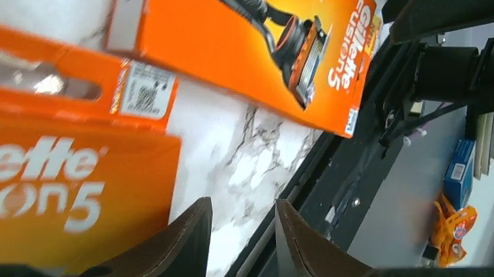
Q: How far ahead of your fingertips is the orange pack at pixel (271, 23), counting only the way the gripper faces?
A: 8.2 centimetres
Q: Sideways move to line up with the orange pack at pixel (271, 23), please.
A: Right 1.3 centimetres
